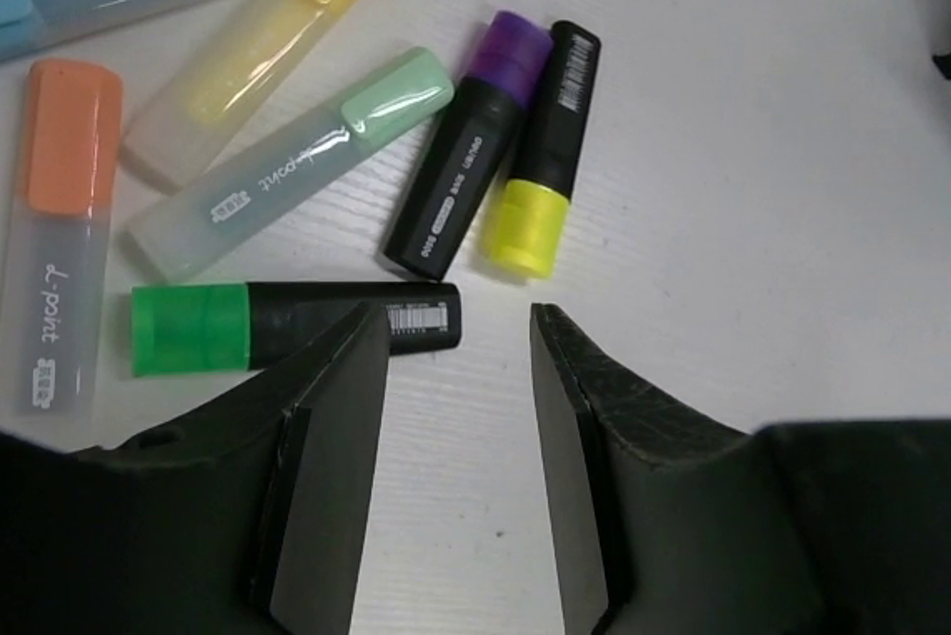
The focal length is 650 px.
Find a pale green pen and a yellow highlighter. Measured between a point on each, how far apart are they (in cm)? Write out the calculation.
Pale green pen: pixel (184, 234), depth ≈ 19.6 cm
Yellow highlighter: pixel (184, 127), depth ≈ 19.7 cm
Offset in the image plane ≈ 3.2 cm
Depth offset = 19.7 − 19.6 = 0.1 cm
Total distance = √(offset in the image plane² + depth offset²) = √(3.2² + 0.1²) = 3.2 cm
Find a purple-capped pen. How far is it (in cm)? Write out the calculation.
Location: (483, 117)
Opposite edges: (408, 269), (529, 21)
Apparent size = √((529 − 408)² + (269 − 21)²) = 276 px
Actual size ≈ 10.6 cm
Depth = focal length × actual size ÷ apparent size = 650 × 10.6 ÷ 276 = 25.0 cm
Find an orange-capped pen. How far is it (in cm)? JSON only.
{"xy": [65, 177], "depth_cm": 17.8}
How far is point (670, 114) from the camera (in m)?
0.299
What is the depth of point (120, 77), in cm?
19.7
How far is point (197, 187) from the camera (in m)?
0.199
